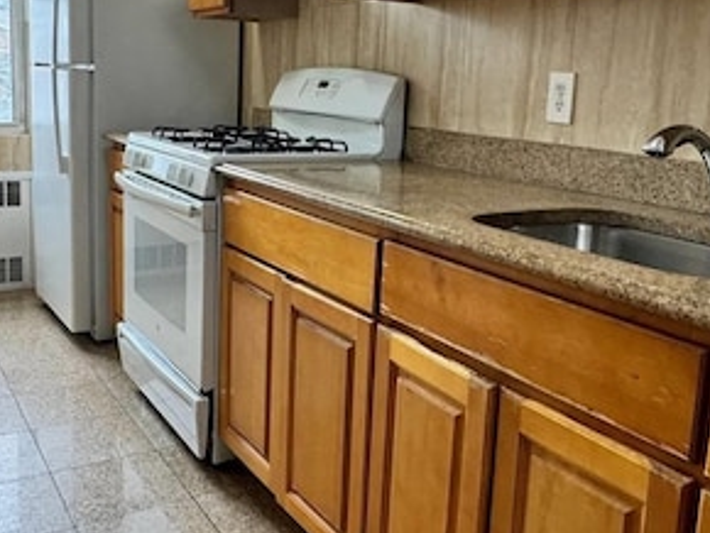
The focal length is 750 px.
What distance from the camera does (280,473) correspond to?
1.89 meters

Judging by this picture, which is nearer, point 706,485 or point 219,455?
point 706,485

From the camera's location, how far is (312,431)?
1.74 m

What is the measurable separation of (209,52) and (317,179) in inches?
65.1

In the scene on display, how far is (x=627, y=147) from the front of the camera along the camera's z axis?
1.63 m

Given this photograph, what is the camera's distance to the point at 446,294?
4.21ft

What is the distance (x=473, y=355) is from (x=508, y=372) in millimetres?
81

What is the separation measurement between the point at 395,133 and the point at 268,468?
103 centimetres

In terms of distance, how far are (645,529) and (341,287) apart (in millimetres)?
766

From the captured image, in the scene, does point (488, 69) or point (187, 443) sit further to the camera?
point (187, 443)

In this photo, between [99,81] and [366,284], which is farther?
[99,81]

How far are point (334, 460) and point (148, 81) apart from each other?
204cm

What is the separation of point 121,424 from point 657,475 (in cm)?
197

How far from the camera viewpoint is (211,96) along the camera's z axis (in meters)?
3.25

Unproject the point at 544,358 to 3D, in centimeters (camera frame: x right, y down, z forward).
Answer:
(28, 13, 110)

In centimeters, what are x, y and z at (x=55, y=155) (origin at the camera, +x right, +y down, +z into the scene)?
(-130, -49, 322)

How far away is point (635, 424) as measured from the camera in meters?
0.98

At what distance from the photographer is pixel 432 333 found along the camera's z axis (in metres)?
1.33

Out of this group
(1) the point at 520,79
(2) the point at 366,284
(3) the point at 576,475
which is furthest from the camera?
(1) the point at 520,79

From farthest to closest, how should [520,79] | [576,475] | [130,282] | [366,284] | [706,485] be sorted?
[130,282] > [520,79] > [366,284] > [576,475] > [706,485]

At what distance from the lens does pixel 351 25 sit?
250cm

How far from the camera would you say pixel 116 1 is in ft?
9.65

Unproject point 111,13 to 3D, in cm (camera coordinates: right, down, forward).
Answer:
(-98, -103, 294)
